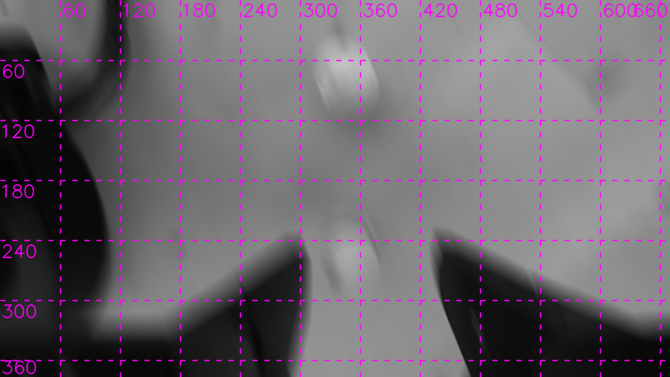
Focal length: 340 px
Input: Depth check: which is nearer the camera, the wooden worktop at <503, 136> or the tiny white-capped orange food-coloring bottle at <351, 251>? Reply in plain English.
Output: From the camera's viewpoint, the closer of the wooden worktop at <503, 136> and the tiny white-capped orange food-coloring bottle at <351, 251> is the tiny white-capped orange food-coloring bottle.
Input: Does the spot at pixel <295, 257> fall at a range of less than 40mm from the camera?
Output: no
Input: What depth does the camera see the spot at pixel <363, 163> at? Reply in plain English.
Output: From where the picture was taken, the spot at pixel <363, 163> is about 139mm away.
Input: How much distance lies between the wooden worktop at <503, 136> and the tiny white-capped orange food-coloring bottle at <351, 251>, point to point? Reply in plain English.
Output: Measured in 3D, the distance from the wooden worktop at <503, 136> to the tiny white-capped orange food-coloring bottle at <351, 251> is 77mm.
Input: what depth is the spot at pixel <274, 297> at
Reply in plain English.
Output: The spot at pixel <274, 297> lies at roughly 70mm from the camera.
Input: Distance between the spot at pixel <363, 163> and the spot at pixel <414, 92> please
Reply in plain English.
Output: Straight-line distance, the spot at pixel <363, 163> to the spot at pixel <414, 92>: 34mm.
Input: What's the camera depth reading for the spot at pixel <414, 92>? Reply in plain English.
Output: From the lens, the spot at pixel <414, 92> is about 131mm away.
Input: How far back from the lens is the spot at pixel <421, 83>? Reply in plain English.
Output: Looking through the camera, the spot at pixel <421, 83> is about 130mm away.
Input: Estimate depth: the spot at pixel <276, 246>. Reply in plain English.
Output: The estimated depth of the spot at pixel <276, 246> from the camera is 149mm.
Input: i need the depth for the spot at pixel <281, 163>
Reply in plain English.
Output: The distance from the camera to the spot at pixel <281, 163> is 142mm.
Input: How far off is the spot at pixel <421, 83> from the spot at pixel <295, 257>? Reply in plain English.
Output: A straight line from the spot at pixel <295, 257> to the spot at pixel <421, 83> would be 83mm long.
